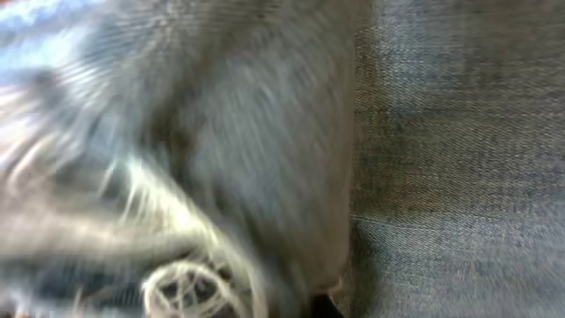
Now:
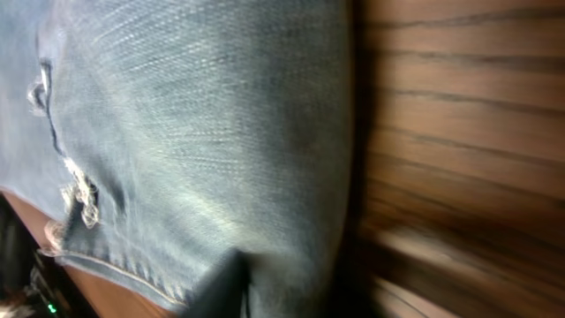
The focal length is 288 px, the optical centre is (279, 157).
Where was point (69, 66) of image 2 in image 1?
[123, 125]
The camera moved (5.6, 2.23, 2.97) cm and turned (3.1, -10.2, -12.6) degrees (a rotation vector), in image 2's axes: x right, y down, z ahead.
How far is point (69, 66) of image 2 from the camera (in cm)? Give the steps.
Match in image 1: (123, 125)
Lens distortion: small
With the camera's turn undone = (123, 125) rotated by (-3.1, 10.2, 12.6) degrees = (192, 117)
Disparity in x = 192 - 69 = 123 px
Pixels from centre = 192 - 279 = -87 px
Depth = (focal length · move right - pixels from centre · move ahead) / disparity = (288 · 5.6 - (-87) · 2.97) / 123 = (1612.8 - (-258.39)) / 123 = 1871.19 / 123 = 15.2 cm
